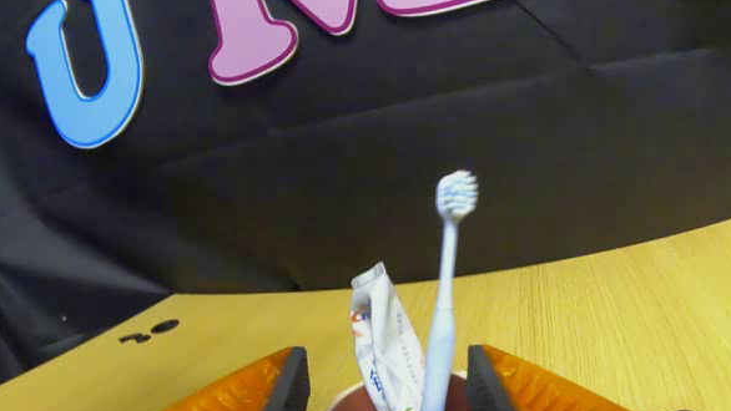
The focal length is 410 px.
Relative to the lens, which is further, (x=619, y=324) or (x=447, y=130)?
(x=447, y=130)

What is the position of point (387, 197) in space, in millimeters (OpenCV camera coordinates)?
(23, -9, 421)

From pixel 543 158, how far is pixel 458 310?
0.612ft

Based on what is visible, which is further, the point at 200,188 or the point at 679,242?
the point at 200,188

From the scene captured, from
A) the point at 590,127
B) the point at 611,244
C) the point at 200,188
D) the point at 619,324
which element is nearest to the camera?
the point at 619,324

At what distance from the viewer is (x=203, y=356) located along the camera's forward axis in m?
0.425

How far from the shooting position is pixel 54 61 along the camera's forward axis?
449 mm

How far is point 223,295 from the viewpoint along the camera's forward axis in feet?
2.066

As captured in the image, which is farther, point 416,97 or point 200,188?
point 200,188

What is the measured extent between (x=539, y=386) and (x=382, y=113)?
12.43 inches

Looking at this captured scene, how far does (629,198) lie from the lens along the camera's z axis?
1.105 ft

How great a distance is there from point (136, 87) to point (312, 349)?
1.368ft

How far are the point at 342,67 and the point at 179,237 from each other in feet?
1.269

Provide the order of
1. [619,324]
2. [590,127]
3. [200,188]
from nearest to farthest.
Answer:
[619,324] → [590,127] → [200,188]

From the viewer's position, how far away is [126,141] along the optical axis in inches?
19.07

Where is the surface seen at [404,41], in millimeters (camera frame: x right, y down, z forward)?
(35, -168, 333)

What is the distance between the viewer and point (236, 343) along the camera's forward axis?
0.444m

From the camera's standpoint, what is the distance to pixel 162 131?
45.9cm

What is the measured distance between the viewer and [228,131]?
17.04 inches

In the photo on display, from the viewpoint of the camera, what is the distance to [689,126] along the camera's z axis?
0.281 metres

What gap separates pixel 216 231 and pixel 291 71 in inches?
10.92

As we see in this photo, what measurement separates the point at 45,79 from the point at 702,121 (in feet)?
2.889

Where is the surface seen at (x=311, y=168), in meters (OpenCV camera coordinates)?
(-0.059, -0.044, 0.428)
